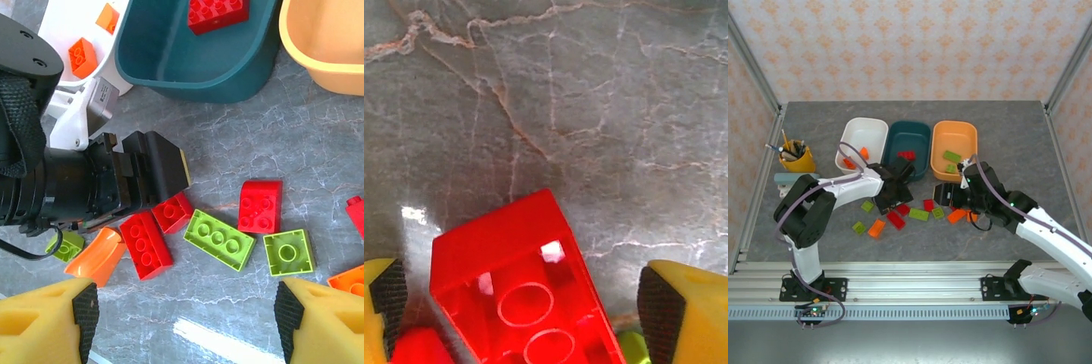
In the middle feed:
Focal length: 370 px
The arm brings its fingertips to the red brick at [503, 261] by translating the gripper 4 mm left, 16 mm up and 11 mm back.
